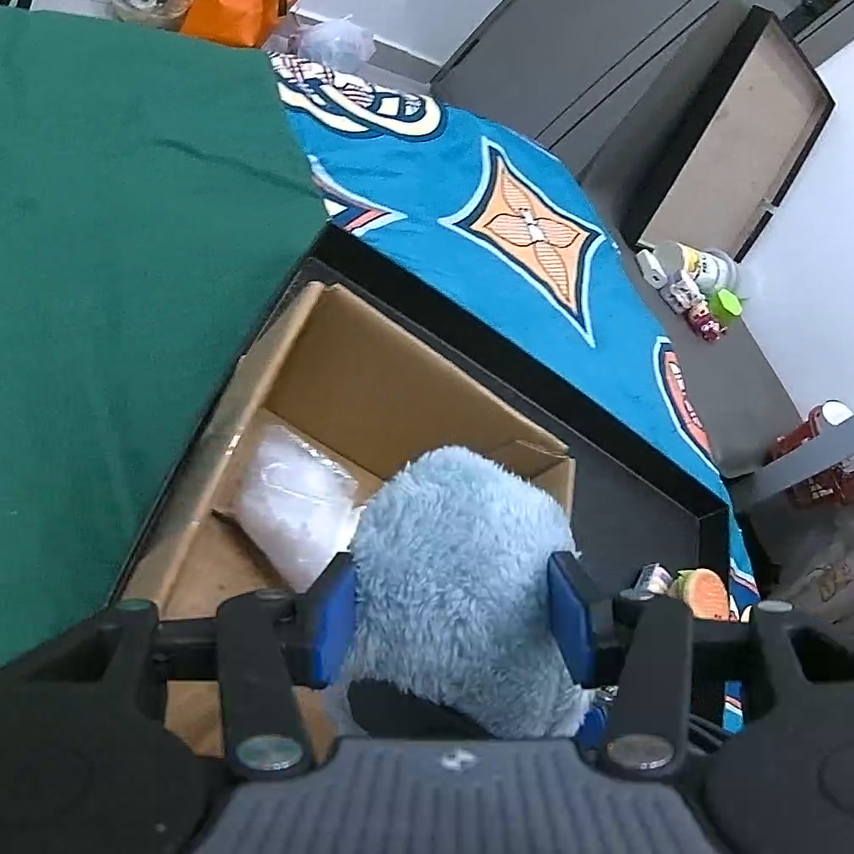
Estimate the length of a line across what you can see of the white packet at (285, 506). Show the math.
Actual size ~ 5.2 cm
Opposite edges: (252, 542), (331, 460)
Size in the image = sqrt((331 - 252)**2 + (542 - 460)**2) = 114 px
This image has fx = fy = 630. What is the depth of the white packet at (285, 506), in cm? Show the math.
Depth = focal length * actual size / size in the image = 630 * 5.2 / 114 = 28.7 cm
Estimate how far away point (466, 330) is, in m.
0.454
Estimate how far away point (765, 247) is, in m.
1.056
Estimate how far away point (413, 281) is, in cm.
43.4
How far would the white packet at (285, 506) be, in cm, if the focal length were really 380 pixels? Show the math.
Depth = focal length * actual size / size in the image = 380 * 5.2 / 114 = 17.3 cm
